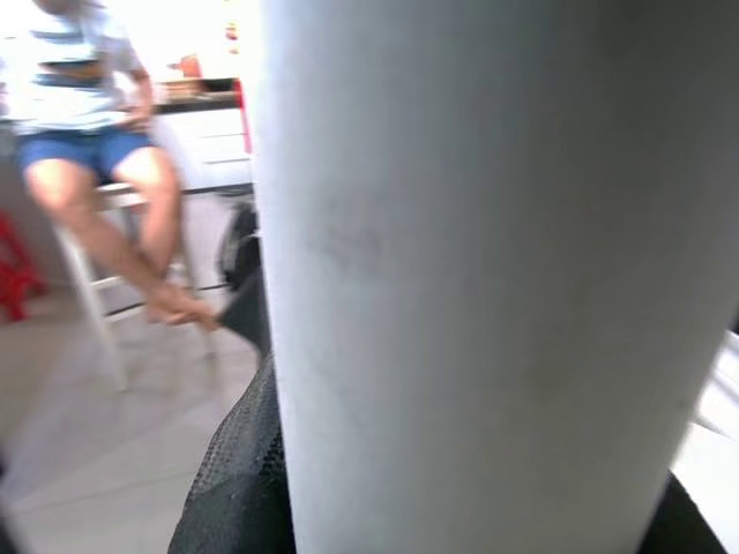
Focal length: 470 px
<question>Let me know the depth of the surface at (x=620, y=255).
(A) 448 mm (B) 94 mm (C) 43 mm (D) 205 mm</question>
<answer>(C) 43 mm</answer>
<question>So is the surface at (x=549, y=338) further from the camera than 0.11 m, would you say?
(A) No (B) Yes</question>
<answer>(A) No</answer>
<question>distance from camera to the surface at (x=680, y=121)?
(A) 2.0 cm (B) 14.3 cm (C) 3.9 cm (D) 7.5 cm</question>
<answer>(C) 3.9 cm</answer>
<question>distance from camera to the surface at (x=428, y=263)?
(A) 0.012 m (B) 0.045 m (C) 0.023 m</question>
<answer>(B) 0.045 m</answer>
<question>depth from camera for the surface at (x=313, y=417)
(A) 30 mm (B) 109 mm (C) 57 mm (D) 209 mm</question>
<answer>(C) 57 mm</answer>
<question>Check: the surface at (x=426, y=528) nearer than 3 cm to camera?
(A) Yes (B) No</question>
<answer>(B) No</answer>
